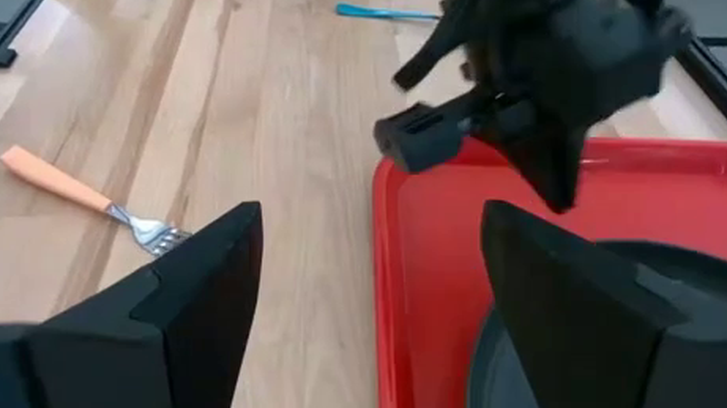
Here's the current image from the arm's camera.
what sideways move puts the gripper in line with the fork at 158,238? 124 millimetres to the left.
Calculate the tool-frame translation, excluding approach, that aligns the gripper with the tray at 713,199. 292 millimetres to the right; 129 millimetres down.
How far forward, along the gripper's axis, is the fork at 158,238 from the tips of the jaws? About 212 millimetres.
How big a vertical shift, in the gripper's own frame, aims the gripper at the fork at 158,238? 140 millimetres down.
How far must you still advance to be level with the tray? About 250 millimetres.
